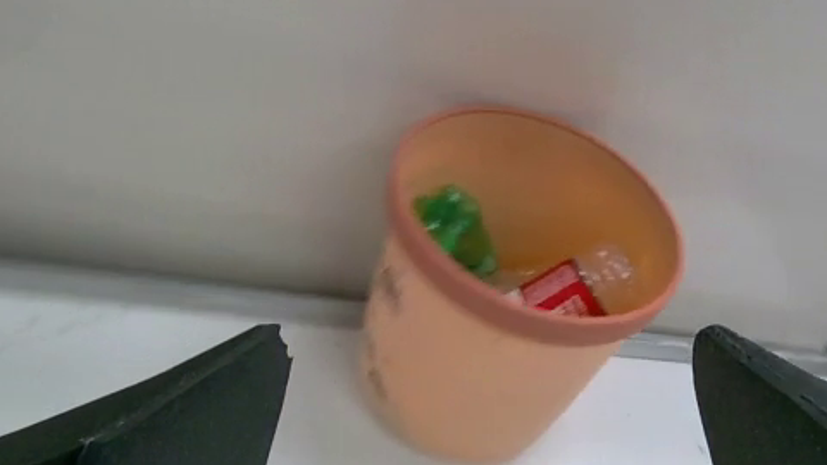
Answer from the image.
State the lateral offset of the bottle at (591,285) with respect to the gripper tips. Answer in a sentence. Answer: For the fingers to line up with the bottle at (591,285), the hand should shift 7.0 cm right.
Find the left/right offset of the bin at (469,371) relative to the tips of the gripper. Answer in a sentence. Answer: The lateral offset of the bin from the gripper fingertips is 2.7 cm left.
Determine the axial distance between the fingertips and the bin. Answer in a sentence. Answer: Projected onto the approach axis, the distance from the fingertips to the bin comes to 17.5 cm.
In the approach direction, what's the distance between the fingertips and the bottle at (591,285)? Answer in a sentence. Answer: Along where the gripper points, the separation between its tips and the bottle at (591,285) is 25.4 cm.
